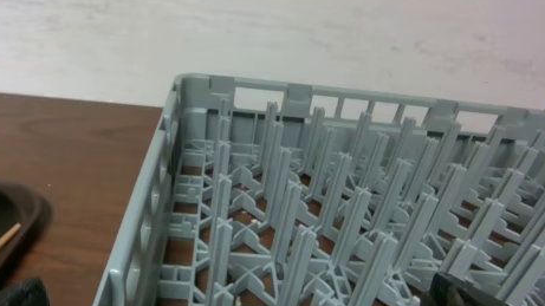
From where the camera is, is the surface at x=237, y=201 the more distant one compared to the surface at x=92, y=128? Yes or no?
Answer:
no
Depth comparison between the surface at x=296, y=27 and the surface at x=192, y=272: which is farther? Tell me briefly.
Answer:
Probably the surface at x=296, y=27.
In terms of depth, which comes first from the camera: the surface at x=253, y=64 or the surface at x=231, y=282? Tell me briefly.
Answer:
It looks like the surface at x=231, y=282 is nearer.
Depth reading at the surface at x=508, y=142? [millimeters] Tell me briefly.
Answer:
I'd estimate 501 mm.
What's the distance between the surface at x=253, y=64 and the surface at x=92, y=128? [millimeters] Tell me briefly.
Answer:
That's roughly 251 mm.
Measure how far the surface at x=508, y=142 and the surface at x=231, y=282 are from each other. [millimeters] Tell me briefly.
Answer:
Straight line: 395 mm.
